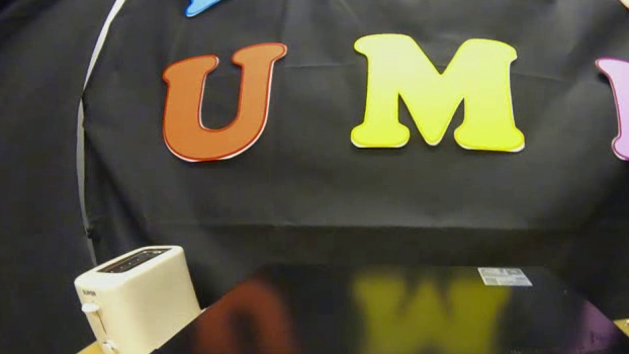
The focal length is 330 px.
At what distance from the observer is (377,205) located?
1.822 feet

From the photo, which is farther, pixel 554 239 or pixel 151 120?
pixel 151 120

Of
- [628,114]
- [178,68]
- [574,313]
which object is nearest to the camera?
[574,313]

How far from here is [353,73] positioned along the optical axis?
590 millimetres

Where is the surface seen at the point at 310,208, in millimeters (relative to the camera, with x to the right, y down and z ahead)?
(-7, 65, 584)

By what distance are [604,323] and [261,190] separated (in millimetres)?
567

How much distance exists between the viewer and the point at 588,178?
0.450 metres

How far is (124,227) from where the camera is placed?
69.0 centimetres

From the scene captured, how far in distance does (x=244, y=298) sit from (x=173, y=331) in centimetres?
30.9

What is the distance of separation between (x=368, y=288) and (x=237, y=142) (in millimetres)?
474

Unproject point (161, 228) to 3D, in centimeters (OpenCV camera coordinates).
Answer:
(-34.9, 10.5, 66.2)

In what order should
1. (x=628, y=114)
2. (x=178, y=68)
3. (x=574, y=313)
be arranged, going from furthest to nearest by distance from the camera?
(x=178, y=68) > (x=628, y=114) > (x=574, y=313)

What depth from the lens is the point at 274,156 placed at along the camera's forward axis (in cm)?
60.6

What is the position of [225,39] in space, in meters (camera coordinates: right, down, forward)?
(-0.220, -0.363, 0.662)

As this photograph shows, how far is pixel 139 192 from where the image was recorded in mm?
674

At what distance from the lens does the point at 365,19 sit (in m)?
0.604

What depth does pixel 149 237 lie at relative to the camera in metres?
0.672

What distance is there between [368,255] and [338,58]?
0.434 m

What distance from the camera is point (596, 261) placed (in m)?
0.430

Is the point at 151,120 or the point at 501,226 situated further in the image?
the point at 151,120

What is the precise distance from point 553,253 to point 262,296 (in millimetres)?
531

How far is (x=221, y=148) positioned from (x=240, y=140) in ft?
0.140

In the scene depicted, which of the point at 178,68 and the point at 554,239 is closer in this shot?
the point at 554,239
